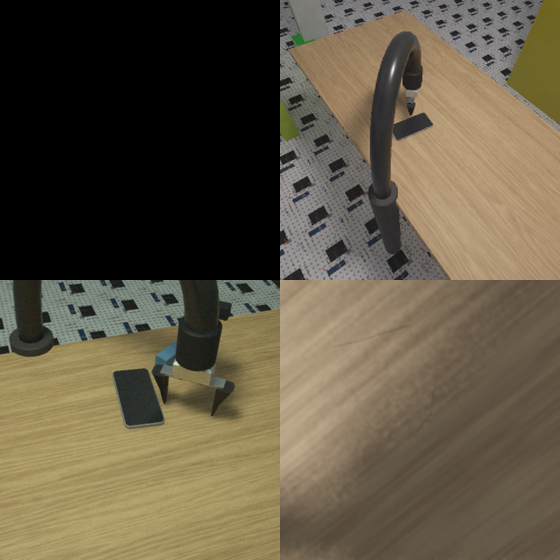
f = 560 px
Operator: I want to know how far pixel (464, 429) is from the camera. Use centimetres.
Robot: The camera's distance to pixel (464, 429) comes out to 15.4 centimetres.
Operator: Give me the direct distance from pixel (509, 433) to pixel (436, 545). Use centimetres.
Robot: Straight-line distance, pixel (509, 433) to pixel (436, 545): 3.8 centimetres.
Operator: Tell me the distance between the camera and pixel (524, 557). Use centimetres.
Robot: The estimated depth of pixel (524, 557) from the camera is 16.4 centimetres.
Operator: I want to know how far pixel (509, 433) is from the camera. Use centimetres.
Robot: Relative to the camera, pixel (509, 433) sits at a depth of 15.6 centimetres.
Operator: Let me check the distance from pixel (464, 429) to pixel (421, 312). Use centimetres.
Robot: The Euclidean distance from pixel (464, 429) to pixel (421, 312) measures 3.4 centimetres.
